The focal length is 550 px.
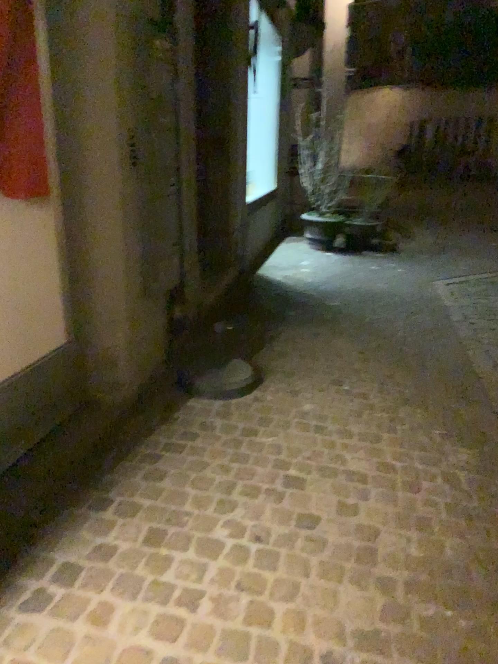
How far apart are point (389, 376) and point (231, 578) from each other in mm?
1869

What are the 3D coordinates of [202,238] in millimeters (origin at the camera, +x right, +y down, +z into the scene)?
(-400, -755, 4805)

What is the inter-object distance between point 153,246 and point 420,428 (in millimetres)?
1613

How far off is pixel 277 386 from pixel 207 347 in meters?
0.62

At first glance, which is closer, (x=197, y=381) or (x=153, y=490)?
(x=153, y=490)

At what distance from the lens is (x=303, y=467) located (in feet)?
7.60

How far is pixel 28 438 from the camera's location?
2279 mm

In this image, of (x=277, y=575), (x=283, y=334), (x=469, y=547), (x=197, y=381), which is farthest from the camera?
(x=283, y=334)

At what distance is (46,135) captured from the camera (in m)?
2.44

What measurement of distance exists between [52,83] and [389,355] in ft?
8.19

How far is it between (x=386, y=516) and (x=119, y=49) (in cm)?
214

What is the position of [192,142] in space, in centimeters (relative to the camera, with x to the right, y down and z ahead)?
(-28, -92, 276)

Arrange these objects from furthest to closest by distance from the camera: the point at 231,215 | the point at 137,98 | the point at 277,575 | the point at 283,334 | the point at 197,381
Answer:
1. the point at 231,215
2. the point at 283,334
3. the point at 197,381
4. the point at 137,98
5. the point at 277,575

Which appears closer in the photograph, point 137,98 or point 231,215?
point 137,98

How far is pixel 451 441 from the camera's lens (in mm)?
2582

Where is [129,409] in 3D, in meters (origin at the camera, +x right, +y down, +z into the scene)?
(-0.58, 0.42, 2.70)

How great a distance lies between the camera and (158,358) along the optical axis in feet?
9.81

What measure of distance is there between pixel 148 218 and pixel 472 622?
213 centimetres

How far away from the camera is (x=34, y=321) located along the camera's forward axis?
2.76m

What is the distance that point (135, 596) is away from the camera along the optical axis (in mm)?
1629

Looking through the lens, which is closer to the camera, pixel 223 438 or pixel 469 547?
pixel 469 547

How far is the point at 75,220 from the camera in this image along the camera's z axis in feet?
8.17

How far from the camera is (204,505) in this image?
2049 millimetres
